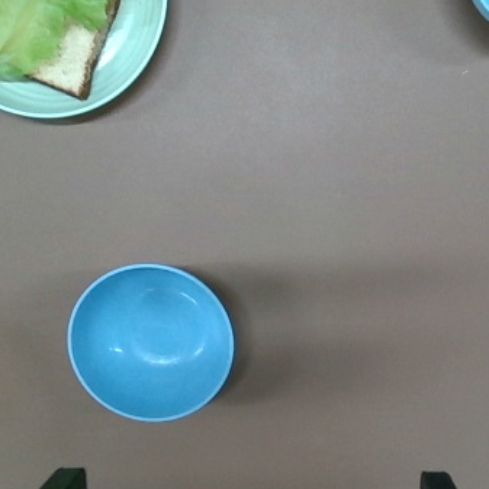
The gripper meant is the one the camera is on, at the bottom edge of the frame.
Question: quick check: the blue bowl at (150, 333) left or right of the tool tip
Answer: left

